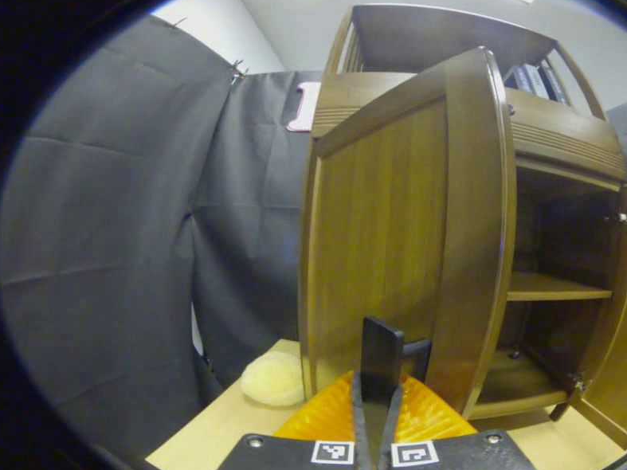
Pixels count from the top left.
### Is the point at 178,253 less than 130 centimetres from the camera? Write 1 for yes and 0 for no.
1

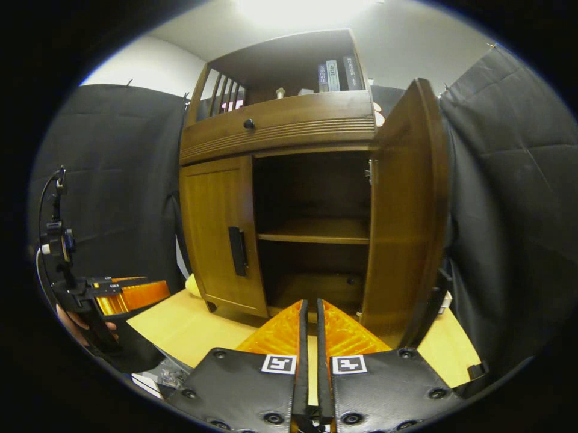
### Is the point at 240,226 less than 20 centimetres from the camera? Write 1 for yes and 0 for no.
0

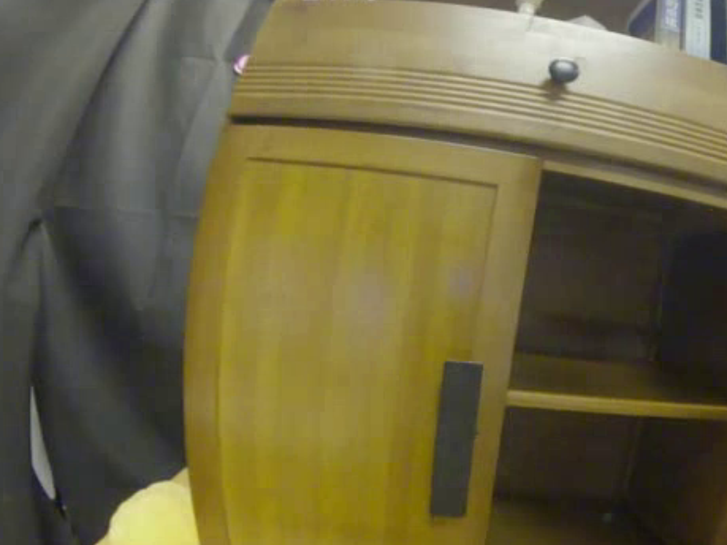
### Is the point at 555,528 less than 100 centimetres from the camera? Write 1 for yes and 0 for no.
1

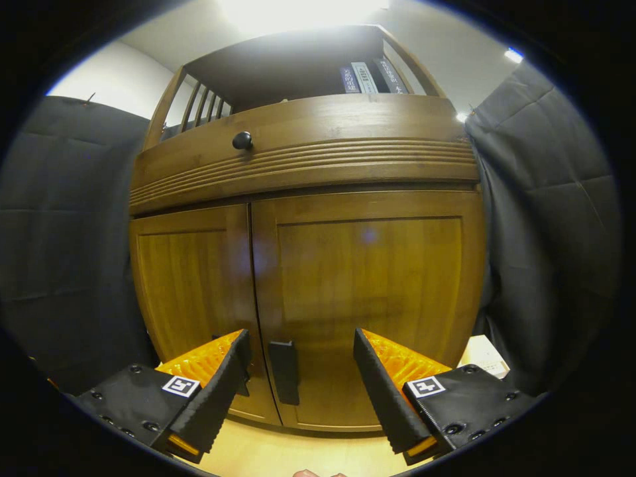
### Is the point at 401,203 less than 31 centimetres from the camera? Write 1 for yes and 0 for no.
1

